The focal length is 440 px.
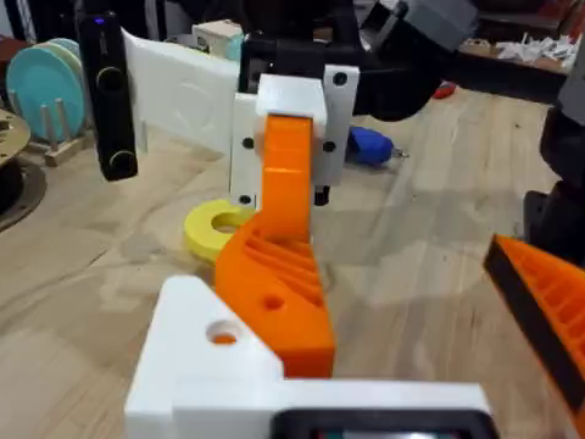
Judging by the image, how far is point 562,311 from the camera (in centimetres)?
18.0

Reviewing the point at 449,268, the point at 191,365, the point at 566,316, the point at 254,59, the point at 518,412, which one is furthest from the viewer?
the point at 449,268

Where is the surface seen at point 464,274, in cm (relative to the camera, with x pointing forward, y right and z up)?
(43.8, 16.8, -5.4)

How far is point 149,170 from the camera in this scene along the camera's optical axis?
1.837 feet

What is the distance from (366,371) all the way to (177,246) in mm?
218

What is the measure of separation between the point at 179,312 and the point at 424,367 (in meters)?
0.267

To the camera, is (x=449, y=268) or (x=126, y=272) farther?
(x=449, y=268)

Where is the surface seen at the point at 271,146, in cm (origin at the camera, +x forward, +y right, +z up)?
(18.4, -0.9, 3.0)

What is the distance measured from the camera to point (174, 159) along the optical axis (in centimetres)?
58.8

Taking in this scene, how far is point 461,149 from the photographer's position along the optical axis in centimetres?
67.3

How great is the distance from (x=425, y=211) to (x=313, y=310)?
404 mm

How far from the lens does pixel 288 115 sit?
0.664 ft

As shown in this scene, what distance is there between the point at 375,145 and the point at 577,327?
445 millimetres

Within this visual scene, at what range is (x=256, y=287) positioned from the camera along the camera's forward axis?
0.520ft

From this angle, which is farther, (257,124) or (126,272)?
(126,272)

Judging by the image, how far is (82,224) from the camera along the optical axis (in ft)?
1.506

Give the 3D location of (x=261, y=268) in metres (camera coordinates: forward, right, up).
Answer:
(0.168, -0.012, -0.019)

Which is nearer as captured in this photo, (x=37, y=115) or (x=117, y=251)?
(x=117, y=251)

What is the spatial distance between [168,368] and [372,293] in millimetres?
313

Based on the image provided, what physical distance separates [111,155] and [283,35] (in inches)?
5.85

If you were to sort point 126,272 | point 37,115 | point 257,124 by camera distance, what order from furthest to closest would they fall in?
point 37,115 → point 126,272 → point 257,124

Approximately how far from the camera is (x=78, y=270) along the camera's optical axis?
1.327ft

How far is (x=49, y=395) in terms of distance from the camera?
0.302m
